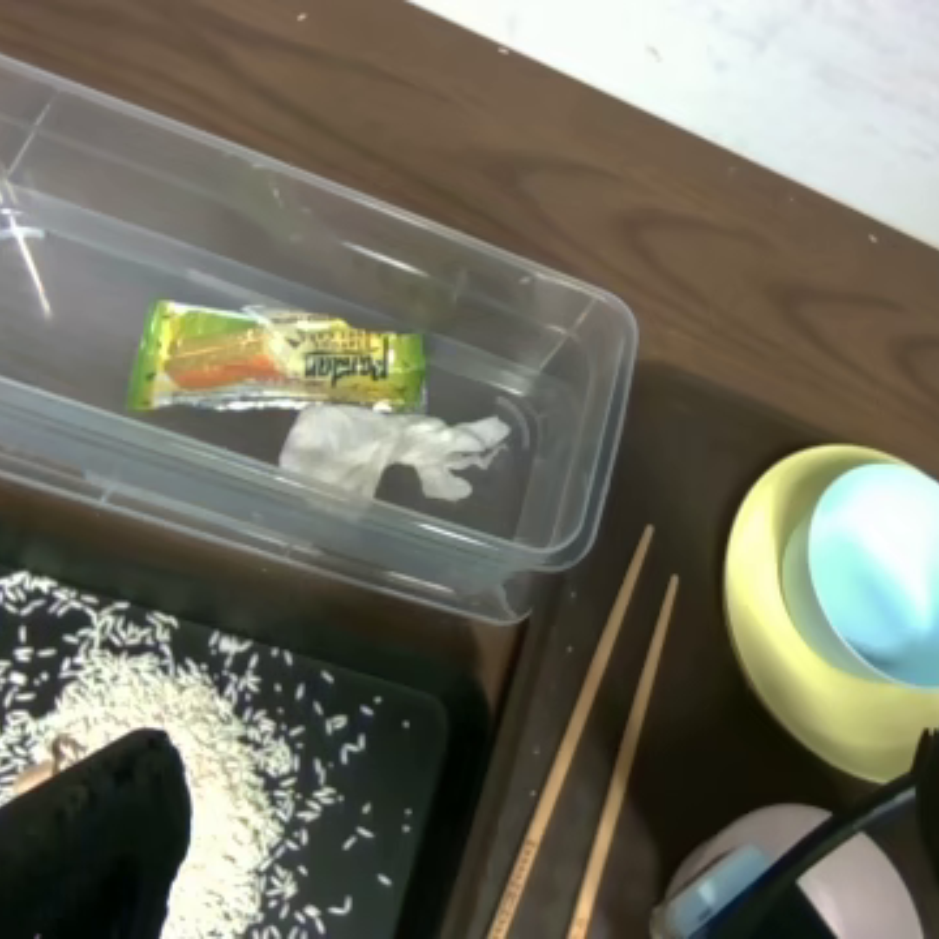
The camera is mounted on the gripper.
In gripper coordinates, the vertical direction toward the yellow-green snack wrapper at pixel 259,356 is down.
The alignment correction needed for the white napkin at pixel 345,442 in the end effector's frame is 9.2 cm to the left and 8.7 cm down.
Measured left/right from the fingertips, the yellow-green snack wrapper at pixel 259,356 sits 13.8 cm to the left.
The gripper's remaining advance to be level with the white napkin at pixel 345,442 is 28.5 cm.
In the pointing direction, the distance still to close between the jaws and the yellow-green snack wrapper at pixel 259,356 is 32.0 cm.
